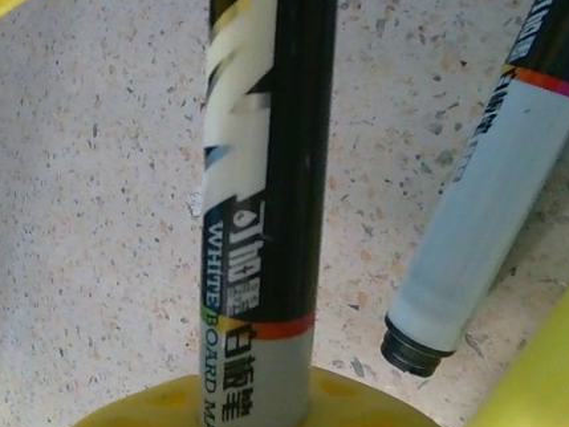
The image puts the black marker located at (264, 149) at a depth of 6 cm.
The distance between the camera and the spot at (532, 192) comes out to 10 cm.
From the viewpoint of this photo, the spot at (242, 259) is 6 cm away.
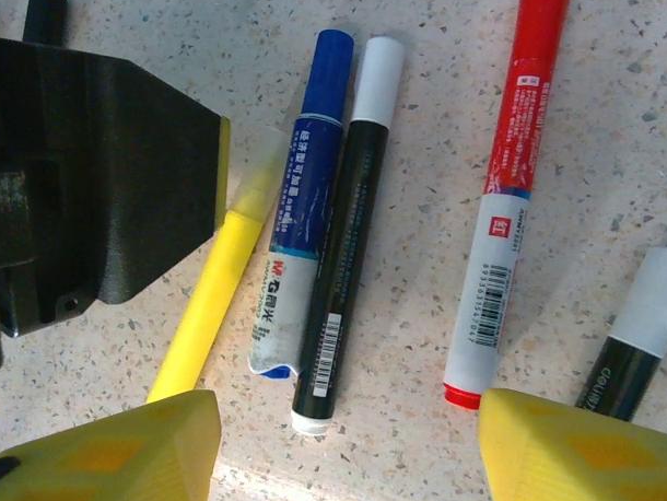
The image puts the yellow pen located at (209, 314) at a depth of 17 cm.
The distance between the camera and the red cap located at (542, 16) comes out to 14 cm.
From the viewpoint of this photo, the white cap located at (381, 76) is 15 cm away.
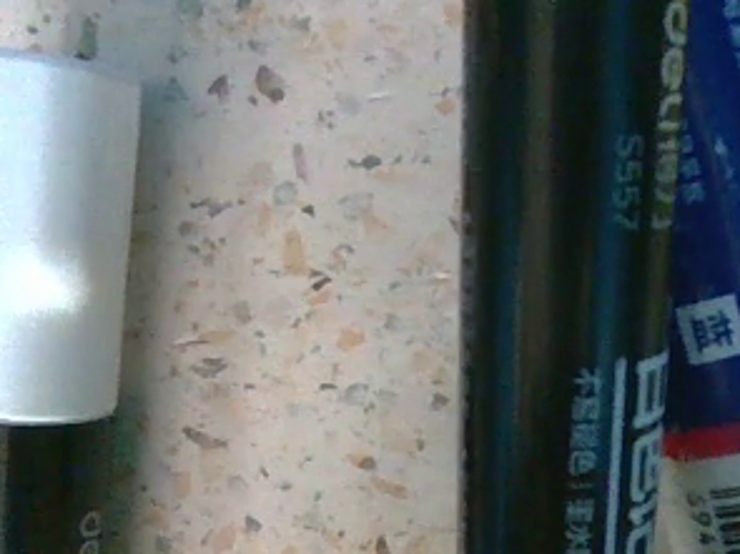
The image puts the tabletop located at (282, 78) at a depth of 10 cm.
The distance between the camera and the black pen located at (570, 329) comes out to 6 cm.
From the viewpoint of this photo, the spot at (673, 317) is 7 cm away.
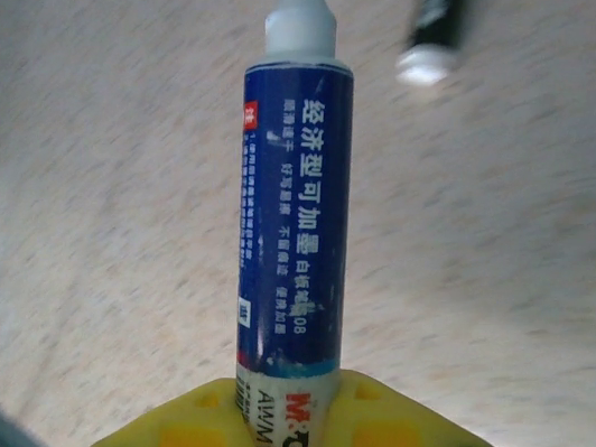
The image puts the blue pen located at (292, 211) at a depth of 7 cm.
The distance between the camera and the spot at (161, 31) comes out to 22 cm.
From the viewpoint of this photo, the spot at (95, 121) is 25 cm away.
